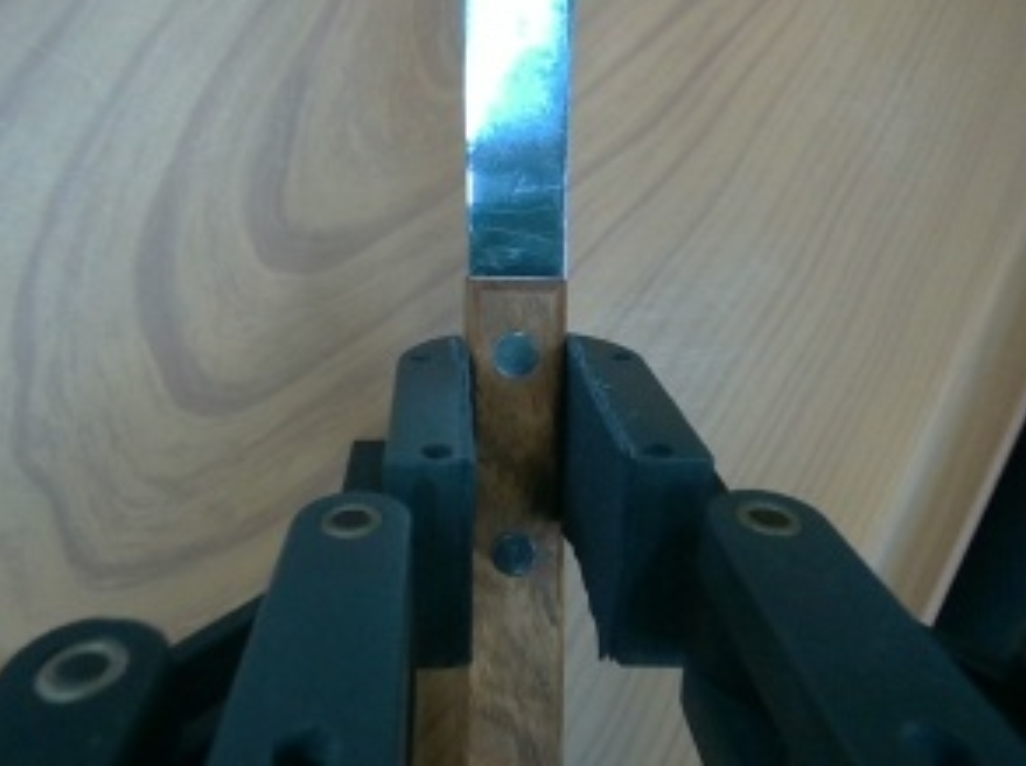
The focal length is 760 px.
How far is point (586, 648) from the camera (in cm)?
13.9
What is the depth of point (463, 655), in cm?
7.6
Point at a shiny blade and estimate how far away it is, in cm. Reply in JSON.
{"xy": [516, 120], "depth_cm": 9.0}
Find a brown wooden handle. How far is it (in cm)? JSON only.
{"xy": [516, 452], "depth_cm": 9.4}
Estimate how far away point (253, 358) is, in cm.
12.3
